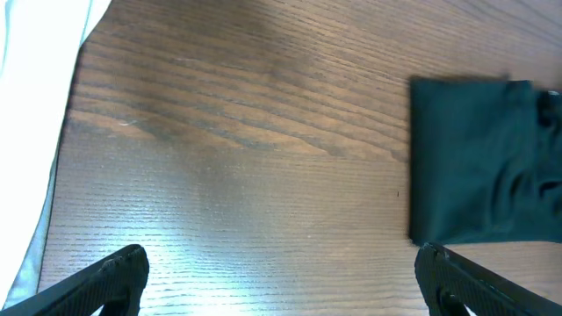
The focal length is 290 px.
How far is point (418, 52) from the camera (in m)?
0.326
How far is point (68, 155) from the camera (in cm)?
21.3
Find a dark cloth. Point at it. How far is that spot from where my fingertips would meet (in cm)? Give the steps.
Where the fingertips would meet: pixel (280, 259), depth ≈ 9.5 cm
Dark cloth: pixel (486, 167), depth ≈ 34.1 cm
Forward = object depth - fingertip depth = 34.1 - 9.5 = 24.6 cm
Right of the fingertips ≈ 24.6 cm
Down from the fingertips ≈ -2.3 cm
Distance = √(forward² + right² + down²) = √(24.6² + 24.6² + (-2.3)²) = 34.9 cm
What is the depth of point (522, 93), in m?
0.353
